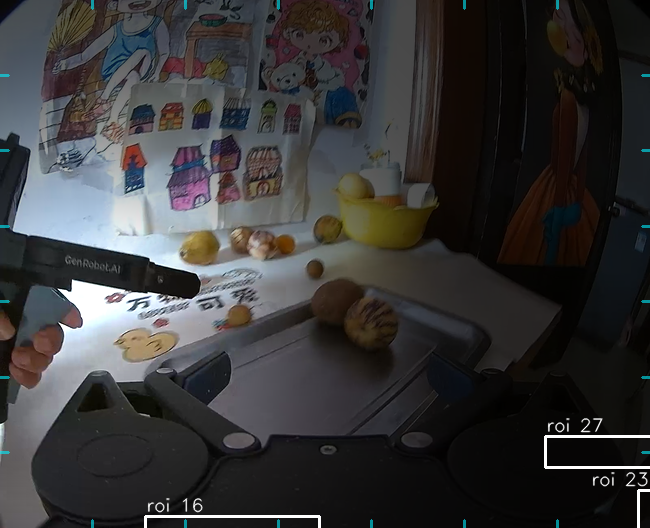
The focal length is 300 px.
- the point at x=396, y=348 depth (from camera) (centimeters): 29.5
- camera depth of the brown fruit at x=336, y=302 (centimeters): 31.4
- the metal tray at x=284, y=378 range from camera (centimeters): 25.2
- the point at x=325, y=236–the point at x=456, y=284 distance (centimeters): 25.4
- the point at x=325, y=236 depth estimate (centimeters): 56.6
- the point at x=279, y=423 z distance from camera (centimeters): 20.5
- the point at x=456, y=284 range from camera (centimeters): 45.5
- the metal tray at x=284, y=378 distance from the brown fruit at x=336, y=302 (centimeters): 9.9
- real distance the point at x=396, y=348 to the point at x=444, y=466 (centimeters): 25.3
